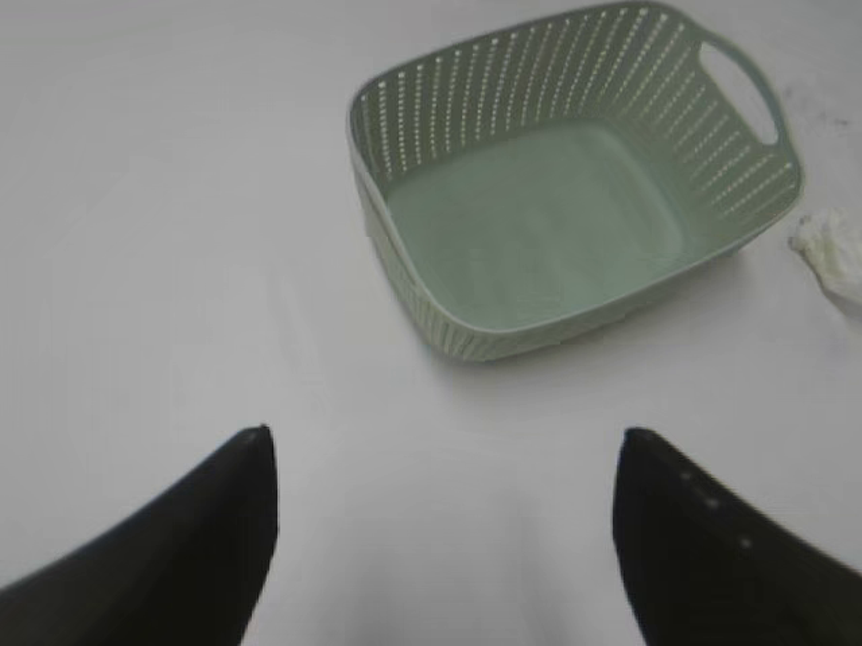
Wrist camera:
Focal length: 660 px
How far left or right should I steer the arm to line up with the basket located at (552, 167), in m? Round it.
0.08 metres to the right, more or less.
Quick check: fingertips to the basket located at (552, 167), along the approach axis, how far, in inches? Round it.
Roughly 14 inches ahead of the tips.
